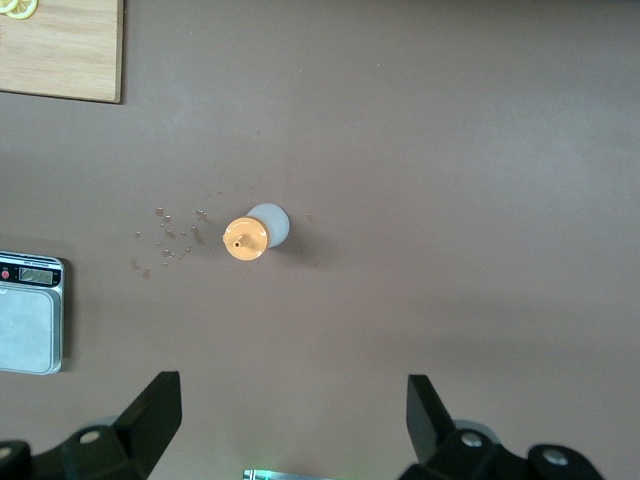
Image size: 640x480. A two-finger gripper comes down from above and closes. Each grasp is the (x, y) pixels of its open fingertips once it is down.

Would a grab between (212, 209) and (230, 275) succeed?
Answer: No

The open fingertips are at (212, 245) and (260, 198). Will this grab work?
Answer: No

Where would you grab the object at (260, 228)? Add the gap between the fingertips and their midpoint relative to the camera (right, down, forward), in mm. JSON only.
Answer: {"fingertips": [[231, 212], [264, 262]], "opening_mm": 73, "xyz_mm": [-91, -5, 476]}

